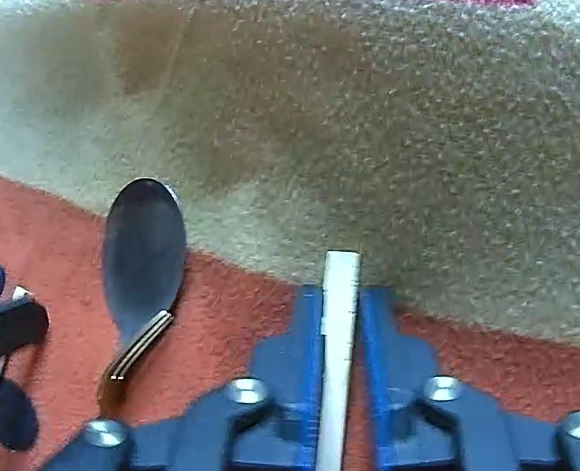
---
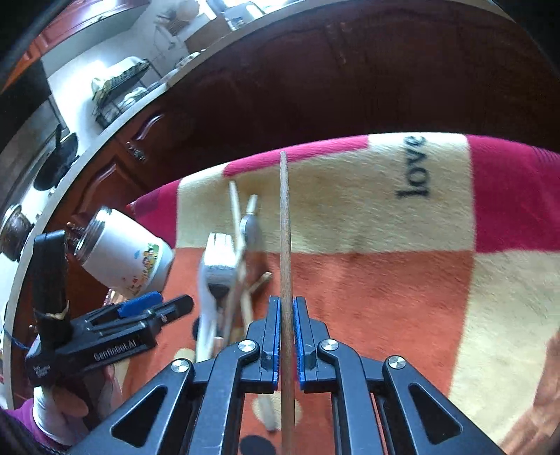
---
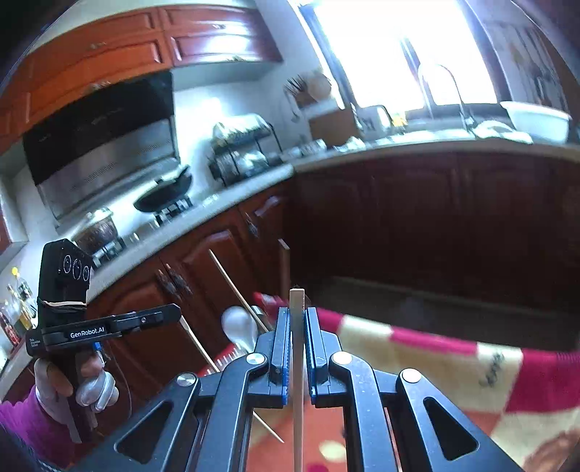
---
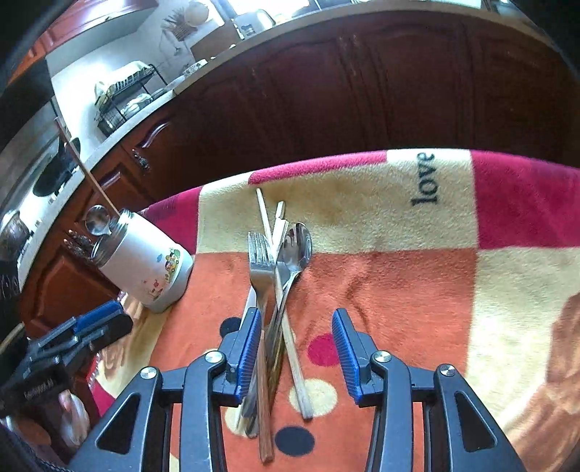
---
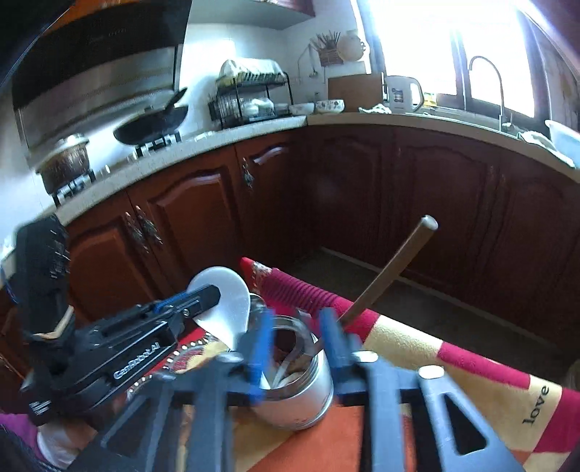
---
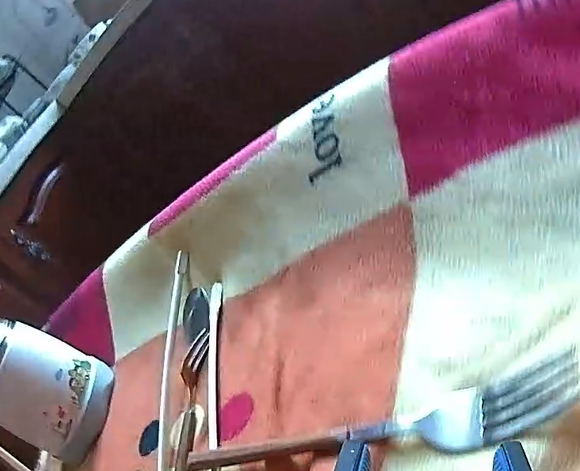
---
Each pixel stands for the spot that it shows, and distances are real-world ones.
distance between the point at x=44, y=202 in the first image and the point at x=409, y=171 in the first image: 6.0 in.
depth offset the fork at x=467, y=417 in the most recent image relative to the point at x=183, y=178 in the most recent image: -45.7 in.
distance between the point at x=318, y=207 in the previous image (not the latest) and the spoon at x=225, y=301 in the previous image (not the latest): 39.8 in.
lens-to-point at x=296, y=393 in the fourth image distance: 6.0 in.
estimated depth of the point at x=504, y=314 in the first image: 4.1 in.
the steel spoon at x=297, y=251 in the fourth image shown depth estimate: 8.1 in.
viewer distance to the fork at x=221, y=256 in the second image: 6.8 in.
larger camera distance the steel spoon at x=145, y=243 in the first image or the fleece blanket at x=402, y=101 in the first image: The steel spoon.
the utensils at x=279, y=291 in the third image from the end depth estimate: 7.5 in.
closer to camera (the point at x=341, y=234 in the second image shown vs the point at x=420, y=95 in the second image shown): The point at x=341, y=234 in the second image shown.
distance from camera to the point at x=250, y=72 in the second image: 25.2 in.
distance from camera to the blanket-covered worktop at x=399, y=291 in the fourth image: 6.6 in.
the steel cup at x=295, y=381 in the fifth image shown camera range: 6.3 in.
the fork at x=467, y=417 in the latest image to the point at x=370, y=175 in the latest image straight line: 5.7 in.
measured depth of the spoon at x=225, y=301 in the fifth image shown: 7.2 in.
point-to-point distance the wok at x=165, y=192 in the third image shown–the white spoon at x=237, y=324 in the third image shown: 30.5 in.
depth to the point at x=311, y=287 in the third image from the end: 8.1 in.
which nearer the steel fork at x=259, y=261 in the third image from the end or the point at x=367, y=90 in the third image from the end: The steel fork at x=259, y=261 in the third image from the end.
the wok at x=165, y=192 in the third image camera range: 32.5 in.
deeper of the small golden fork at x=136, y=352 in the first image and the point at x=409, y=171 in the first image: The small golden fork at x=136, y=352 in the first image.
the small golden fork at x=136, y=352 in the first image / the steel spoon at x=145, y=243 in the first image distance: 1.4 in.
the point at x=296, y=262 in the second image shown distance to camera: 7.2 in.
